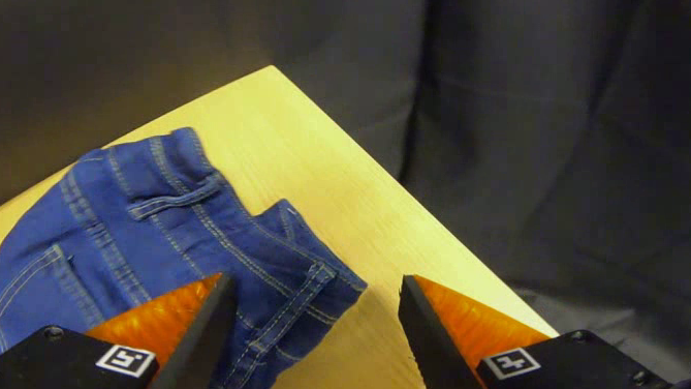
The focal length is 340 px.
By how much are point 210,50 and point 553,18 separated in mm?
397

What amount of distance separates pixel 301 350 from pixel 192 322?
9.1cm

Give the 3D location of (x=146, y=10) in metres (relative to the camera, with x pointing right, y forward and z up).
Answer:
(-0.145, 0.173, 0.148)

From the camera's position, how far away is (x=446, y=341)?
0.097 m

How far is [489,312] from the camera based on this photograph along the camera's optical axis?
0.111m

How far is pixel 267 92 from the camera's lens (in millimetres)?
299

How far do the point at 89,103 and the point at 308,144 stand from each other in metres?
0.196

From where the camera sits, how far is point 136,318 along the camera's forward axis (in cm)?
9.6

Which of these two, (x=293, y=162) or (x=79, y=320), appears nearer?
(x=79, y=320)

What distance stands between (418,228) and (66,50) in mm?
302

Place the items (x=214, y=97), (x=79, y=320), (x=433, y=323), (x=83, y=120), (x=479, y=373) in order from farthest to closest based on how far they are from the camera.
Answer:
(x=214, y=97) > (x=83, y=120) > (x=79, y=320) > (x=433, y=323) > (x=479, y=373)

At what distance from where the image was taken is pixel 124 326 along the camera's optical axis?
0.291ft

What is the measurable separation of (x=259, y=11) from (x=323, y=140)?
0.146 meters

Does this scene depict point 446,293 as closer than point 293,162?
Yes

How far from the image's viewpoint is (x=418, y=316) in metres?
0.123

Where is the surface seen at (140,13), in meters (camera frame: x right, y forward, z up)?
(-0.149, 0.173, 0.145)

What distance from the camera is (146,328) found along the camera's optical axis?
0.300ft

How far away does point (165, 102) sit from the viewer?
265 millimetres

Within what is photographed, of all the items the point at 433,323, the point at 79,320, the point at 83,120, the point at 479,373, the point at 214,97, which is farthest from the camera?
the point at 214,97

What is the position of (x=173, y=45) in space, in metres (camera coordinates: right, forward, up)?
(-0.140, 0.217, 0.135)

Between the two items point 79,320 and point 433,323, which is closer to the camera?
point 433,323

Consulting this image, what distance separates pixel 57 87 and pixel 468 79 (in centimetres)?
48.8

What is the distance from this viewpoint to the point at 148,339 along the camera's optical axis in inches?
3.35
